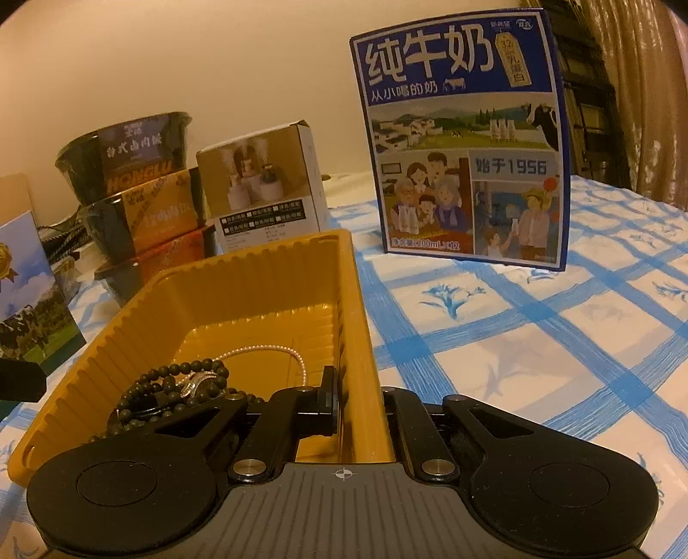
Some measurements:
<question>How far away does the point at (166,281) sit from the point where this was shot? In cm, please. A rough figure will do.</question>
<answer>30 cm, roughly.</answer>
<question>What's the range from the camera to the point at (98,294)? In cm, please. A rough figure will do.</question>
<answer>Looks like 52 cm.</answer>
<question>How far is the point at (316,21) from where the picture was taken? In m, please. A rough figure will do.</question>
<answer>Roughly 0.87 m.</answer>
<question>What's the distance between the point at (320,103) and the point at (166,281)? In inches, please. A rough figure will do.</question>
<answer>40 in</answer>
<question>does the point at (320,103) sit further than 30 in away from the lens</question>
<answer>Yes</answer>
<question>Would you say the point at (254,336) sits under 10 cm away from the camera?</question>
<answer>No</answer>
